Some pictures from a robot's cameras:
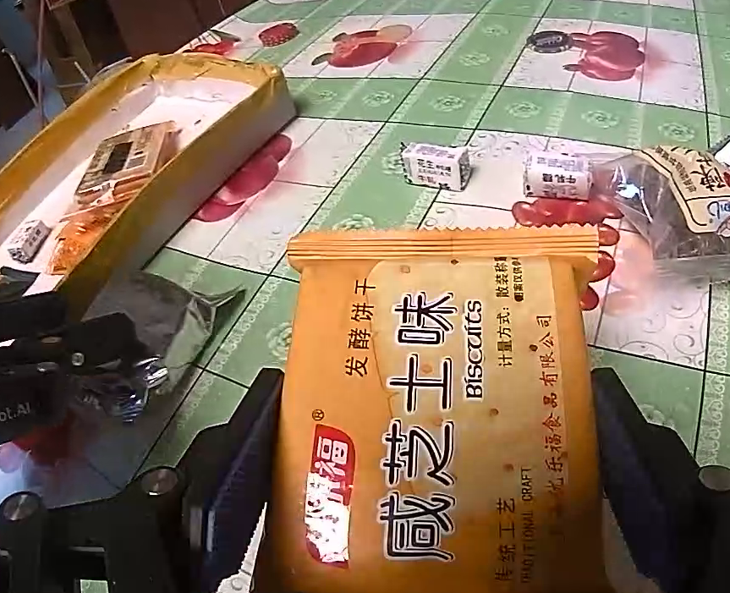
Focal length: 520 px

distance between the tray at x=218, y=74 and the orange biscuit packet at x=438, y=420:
36.0 centimeters
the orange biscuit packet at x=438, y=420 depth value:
10.4 centimeters
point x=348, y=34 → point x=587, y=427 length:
44.4 centimeters
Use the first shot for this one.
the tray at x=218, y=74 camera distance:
37.4 centimeters
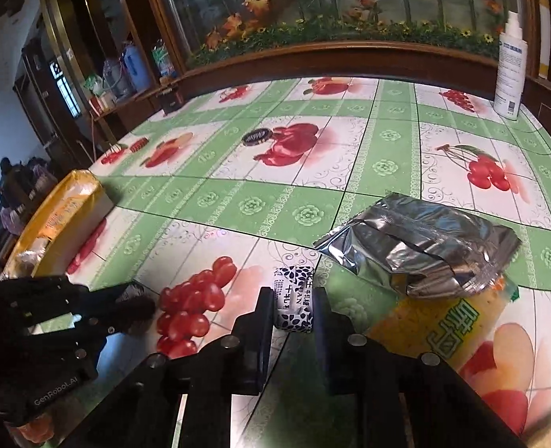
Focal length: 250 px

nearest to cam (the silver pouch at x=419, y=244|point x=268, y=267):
The silver pouch at x=419, y=244
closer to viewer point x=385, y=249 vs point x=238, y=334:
Point x=238, y=334
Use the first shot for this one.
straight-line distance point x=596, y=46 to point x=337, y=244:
32.6 centimeters
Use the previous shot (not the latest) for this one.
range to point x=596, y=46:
33.8 centimeters
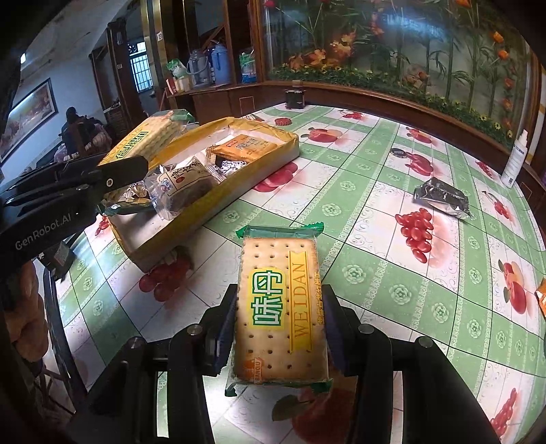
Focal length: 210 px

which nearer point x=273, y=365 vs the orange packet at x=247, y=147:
Point x=273, y=365
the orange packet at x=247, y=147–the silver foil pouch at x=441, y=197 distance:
28.5 centimeters
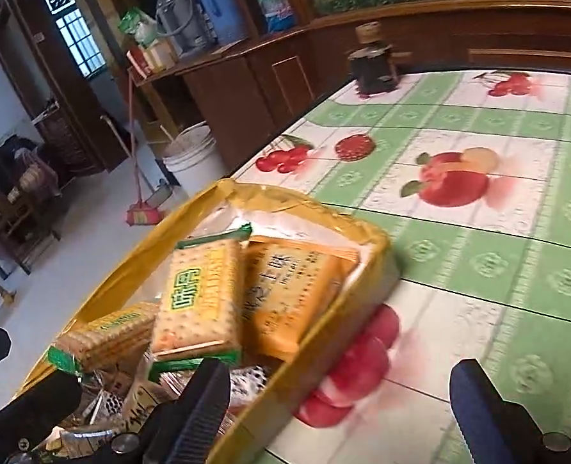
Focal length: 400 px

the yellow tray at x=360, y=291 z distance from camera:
21.1 centimeters
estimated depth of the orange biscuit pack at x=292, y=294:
23.1 centimeters
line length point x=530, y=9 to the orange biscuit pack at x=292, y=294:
104.9 centimeters
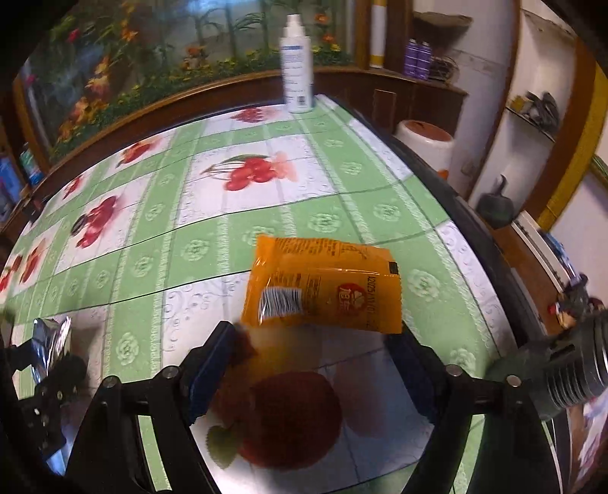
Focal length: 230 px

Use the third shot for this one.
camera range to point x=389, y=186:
26.6 centimeters
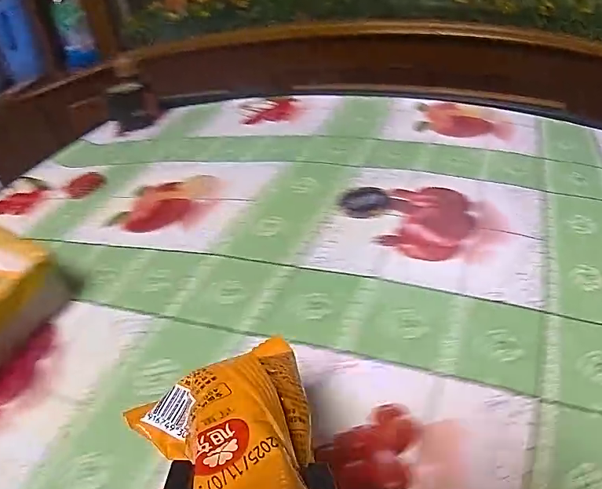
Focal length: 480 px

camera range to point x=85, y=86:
133.1 centimeters
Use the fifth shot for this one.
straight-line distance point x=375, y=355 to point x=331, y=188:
14.0 centimeters
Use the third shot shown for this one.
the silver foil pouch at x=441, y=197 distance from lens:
21.8 centimeters
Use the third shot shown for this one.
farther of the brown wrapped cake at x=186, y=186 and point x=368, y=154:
Point x=368, y=154
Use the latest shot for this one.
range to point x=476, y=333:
22.0 centimeters
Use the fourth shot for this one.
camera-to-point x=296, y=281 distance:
23.9 centimeters
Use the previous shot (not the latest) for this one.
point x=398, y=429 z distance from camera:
8.8 centimeters
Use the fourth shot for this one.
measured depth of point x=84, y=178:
372.8 centimeters
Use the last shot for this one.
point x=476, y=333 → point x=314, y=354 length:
7.9 centimeters
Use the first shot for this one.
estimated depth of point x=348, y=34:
44.4 centimeters
